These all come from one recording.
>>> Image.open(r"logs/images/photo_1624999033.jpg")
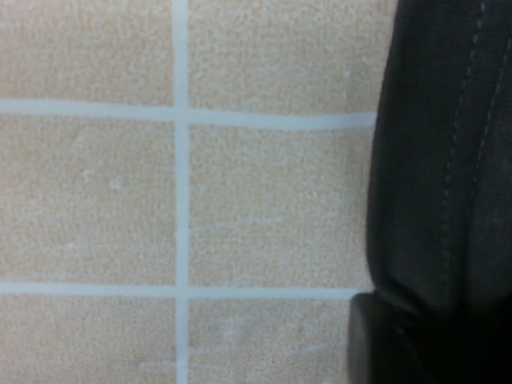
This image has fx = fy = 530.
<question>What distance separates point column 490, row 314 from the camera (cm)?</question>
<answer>10.8 centimeters</answer>
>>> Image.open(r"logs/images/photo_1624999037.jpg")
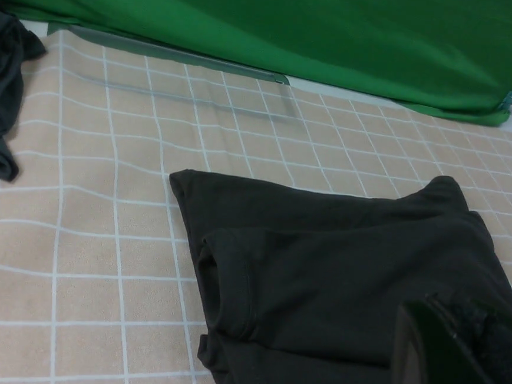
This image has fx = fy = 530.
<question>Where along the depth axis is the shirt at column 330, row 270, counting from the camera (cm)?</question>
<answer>44.4 centimeters</answer>
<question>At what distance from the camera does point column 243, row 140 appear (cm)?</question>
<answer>56.8 centimeters</answer>
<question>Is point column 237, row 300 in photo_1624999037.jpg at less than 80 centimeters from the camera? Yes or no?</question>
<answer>yes</answer>
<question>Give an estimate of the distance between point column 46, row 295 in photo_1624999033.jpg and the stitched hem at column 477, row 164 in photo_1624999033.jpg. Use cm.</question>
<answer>8.9 centimeters</answer>
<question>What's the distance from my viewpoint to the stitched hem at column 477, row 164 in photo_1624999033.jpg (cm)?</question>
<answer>9.8 centimeters</answer>
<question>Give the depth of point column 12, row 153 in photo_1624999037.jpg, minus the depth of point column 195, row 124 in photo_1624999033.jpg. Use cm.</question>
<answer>33.5 centimeters</answer>
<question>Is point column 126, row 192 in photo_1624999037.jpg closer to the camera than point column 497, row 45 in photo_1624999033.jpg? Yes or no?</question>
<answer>no</answer>
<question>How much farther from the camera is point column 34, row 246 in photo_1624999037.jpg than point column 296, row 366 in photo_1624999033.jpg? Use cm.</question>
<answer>26.2 centimeters</answer>
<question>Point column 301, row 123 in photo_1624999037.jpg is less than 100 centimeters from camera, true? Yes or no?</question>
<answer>yes</answer>
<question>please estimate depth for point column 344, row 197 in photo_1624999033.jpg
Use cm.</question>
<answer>10.5 centimeters</answer>
